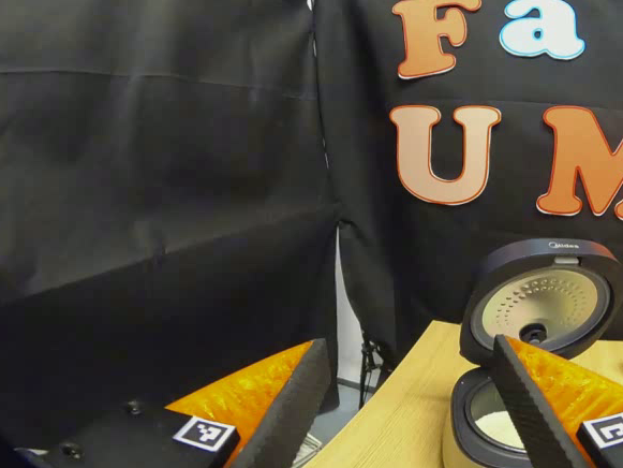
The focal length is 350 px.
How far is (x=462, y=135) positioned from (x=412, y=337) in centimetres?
76.8

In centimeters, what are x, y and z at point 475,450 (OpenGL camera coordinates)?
(16.6, -30.4, -30.0)

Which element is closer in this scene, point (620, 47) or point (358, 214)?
point (620, 47)

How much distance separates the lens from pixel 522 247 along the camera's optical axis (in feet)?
1.046

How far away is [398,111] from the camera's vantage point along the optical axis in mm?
813

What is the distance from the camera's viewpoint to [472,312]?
0.369 metres

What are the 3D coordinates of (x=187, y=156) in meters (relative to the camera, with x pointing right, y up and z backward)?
(-0.258, 0.165, -0.644)

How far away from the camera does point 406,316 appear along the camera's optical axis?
1078mm

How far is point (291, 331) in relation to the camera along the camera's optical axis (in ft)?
3.068

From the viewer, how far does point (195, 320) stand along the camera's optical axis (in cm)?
68.2

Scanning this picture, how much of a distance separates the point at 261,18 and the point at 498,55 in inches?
24.55

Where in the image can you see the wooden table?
(402, 464)

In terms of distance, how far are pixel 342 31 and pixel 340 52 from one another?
0.081 meters

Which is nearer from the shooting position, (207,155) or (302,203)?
(207,155)

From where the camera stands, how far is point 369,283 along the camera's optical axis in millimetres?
1064

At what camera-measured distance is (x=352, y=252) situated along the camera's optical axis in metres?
1.043

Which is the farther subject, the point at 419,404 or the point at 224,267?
the point at 224,267

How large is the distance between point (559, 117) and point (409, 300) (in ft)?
2.472
